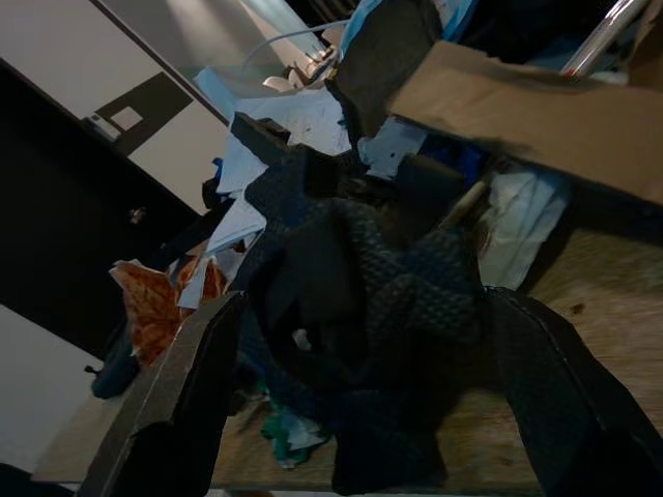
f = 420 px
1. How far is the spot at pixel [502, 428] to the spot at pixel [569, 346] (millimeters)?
Roughly 82 mm in a straight line.
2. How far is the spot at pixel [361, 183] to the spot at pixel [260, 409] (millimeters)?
Roughly 149 mm in a straight line.
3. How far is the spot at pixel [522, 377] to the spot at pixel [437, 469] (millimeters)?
Roughly 83 mm in a straight line.
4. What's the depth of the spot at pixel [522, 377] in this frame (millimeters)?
It's 89 mm away.
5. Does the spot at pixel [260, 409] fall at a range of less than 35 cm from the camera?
yes
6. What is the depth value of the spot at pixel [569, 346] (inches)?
Looks like 3.1 in.
